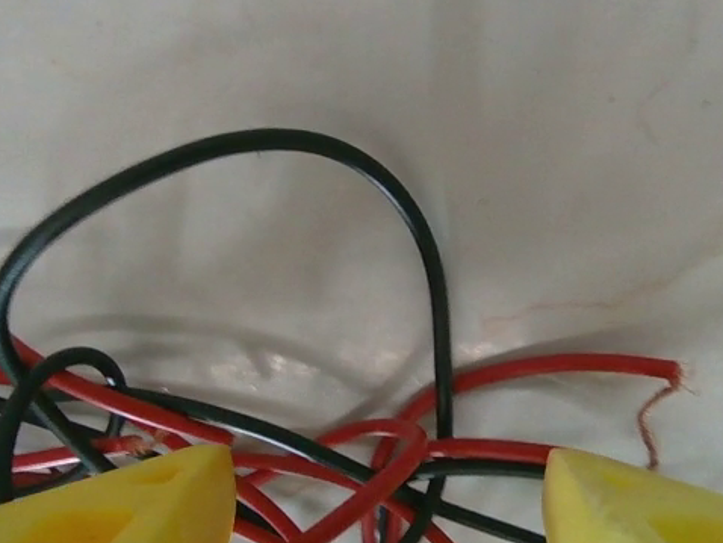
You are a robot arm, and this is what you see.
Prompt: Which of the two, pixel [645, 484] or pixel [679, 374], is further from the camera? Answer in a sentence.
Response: When pixel [645, 484] and pixel [679, 374] are compared by camera distance, the farther is pixel [679, 374].

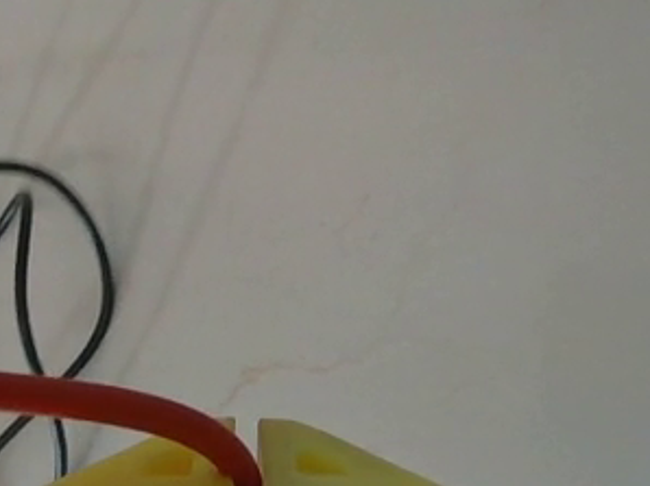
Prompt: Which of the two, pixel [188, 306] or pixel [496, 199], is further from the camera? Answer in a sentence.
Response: When pixel [188, 306] and pixel [496, 199] are compared by camera distance, the farther is pixel [188, 306].

